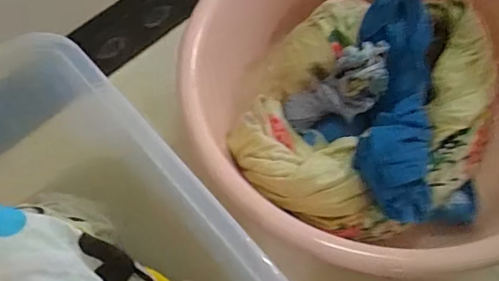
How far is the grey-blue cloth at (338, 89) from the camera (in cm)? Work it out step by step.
Opposite edges: (292, 128), (389, 44)
Real size ≈ 18.0 cm
Apparent size = √((389 − 292)² + (128 − 44)²) = 128 px
Focal length ≈ 480 px
Depth = focal length × real size ÷ apparent size = 480 × 18.0 ÷ 128 = 67.5 cm
